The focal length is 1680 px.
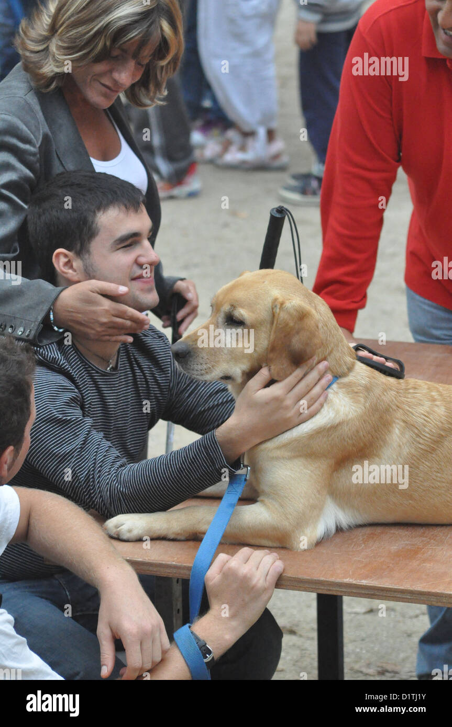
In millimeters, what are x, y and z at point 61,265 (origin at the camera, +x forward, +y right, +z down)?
(5133, -505, -301)

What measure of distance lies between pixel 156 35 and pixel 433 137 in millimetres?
992

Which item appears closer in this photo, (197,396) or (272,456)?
(272,456)

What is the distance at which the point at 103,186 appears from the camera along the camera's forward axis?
5199 millimetres

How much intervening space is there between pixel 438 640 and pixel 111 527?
6.17 ft

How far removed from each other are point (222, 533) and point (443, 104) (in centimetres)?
188

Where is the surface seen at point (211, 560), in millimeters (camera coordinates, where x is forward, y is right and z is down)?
(4273, -36, 503)

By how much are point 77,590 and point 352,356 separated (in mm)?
1060

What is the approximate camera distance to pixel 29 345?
424 cm

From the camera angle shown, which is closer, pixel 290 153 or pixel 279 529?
pixel 279 529

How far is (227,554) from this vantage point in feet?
14.4

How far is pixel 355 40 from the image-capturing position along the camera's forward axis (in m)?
5.81

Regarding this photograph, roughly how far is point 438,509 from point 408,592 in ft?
2.54

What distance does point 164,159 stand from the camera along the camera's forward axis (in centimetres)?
1591

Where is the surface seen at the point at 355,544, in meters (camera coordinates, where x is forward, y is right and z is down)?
(4.50, 0.35, 0.49)

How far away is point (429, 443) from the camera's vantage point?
4855 millimetres

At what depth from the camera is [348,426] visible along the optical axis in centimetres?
473

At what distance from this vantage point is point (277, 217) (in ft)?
18.4

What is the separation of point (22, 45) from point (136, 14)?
552 mm

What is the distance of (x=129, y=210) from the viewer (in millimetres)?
5184
